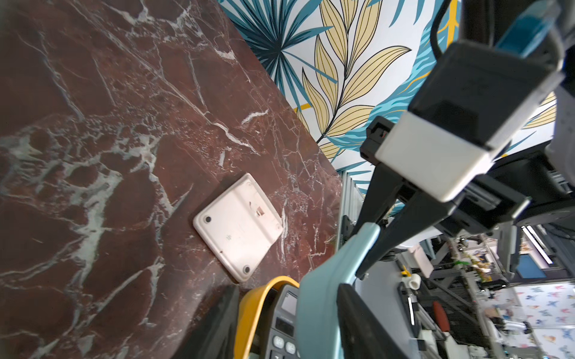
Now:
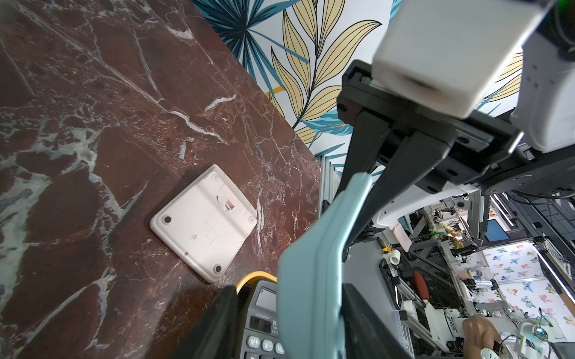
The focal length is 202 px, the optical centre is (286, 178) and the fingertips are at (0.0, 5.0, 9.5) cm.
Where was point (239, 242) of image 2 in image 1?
[266, 247]
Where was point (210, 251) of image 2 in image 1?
[241, 252]
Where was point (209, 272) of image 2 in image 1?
[239, 271]
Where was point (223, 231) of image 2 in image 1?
[253, 235]
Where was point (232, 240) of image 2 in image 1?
[260, 244]
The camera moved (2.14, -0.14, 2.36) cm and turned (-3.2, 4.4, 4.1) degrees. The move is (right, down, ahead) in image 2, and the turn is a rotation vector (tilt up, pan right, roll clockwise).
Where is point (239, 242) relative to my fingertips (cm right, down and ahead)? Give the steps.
Same point in image 1: (266, 247)
Lens distortion: small
Without the rotation = (266, 247) rotated by (3.2, -4.4, -4.1) degrees = (255, 237)
Shift in x = 255 - 239 = 16 px
Pixels from centre = 255 - 286 = -31 px
Depth = (focal length * move right - pixels from centre * move ahead) / shift = (202 * 2.14 - (-31) * 2.36) / 16 = (432.28 - (-73.16)) / 16 = 505.44 / 16 = 31.6 cm
Right of the camera: about -7.4 cm
Down from the camera: about 9.3 cm
Offset = (right, down, depth) - fingertips = (-7.4, 9.3, 31.6) - (0.0, 5.0, 9.5) = (-7.4, 4.3, 22.1) cm
Between the fingers? no
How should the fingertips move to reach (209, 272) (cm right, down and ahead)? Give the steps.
Same point in image 1: (239, 271)
Lens distortion: small
Without the rotation = (239, 271) rotated by (3.2, -4.4, -4.1) degrees = (230, 263)
Shift in x = 230 - 209 = 21 px
Pixels from centre = 230 - 286 = -56 px
Depth = (focal length * move right - pixels from centre * move ahead) / shift = (202 * 2.14 - (-56) * 2.36) / 21 = (432.28 - (-132.16)) / 21 = 564.44 / 21 = 26.9 cm
Right of the camera: about -10.3 cm
Down from the camera: about 11.7 cm
Offset = (right, down, depth) - fingertips = (-10.3, 11.7, 26.9) - (0.0, 5.0, 9.5) = (-10.3, 6.7, 17.4) cm
Between the fingers? no
